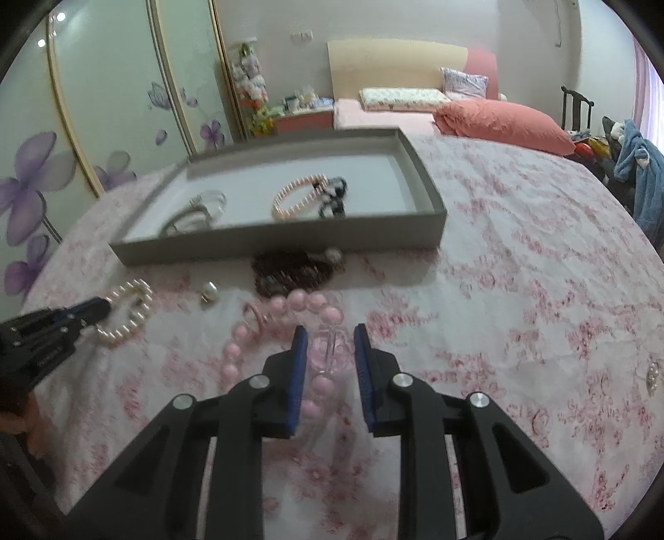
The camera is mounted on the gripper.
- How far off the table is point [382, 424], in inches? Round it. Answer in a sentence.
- Relative to the table, the height of point [382, 424] is 2 in.
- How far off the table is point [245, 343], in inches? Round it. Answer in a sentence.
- Point [245, 343] is 0 in above the table.
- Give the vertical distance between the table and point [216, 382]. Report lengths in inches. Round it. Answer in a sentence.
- Relative to the table, the height of point [216, 382] is 0 in.
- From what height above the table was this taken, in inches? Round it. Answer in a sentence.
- The lens's height over the table is 5 in.
